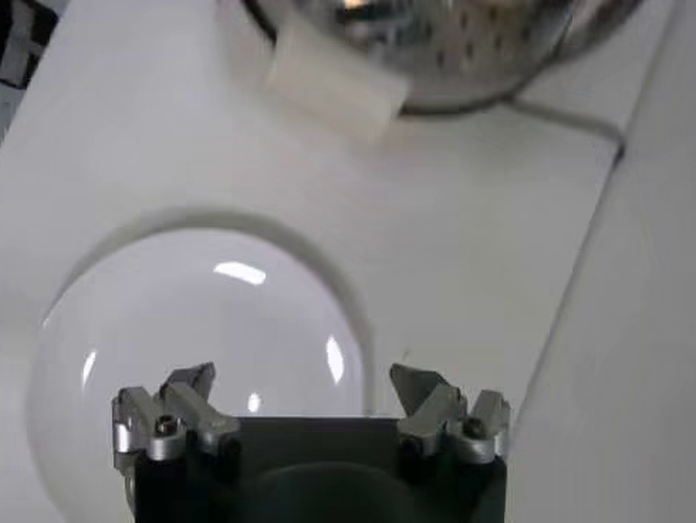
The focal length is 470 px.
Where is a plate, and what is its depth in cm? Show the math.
Pixel: (199, 296)
Opposite edges: (28, 428), (329, 291)
Size in pixels = √((329 - 28)² + (428 - 291)²) = 331 px
Real size ≈ 29.8 cm
Depth = focal length × real size / size in pixels = 470 × 29.8 / 331 = 42.3 cm
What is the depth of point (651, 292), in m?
0.53
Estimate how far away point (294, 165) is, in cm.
47.2
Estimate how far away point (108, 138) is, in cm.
44.7
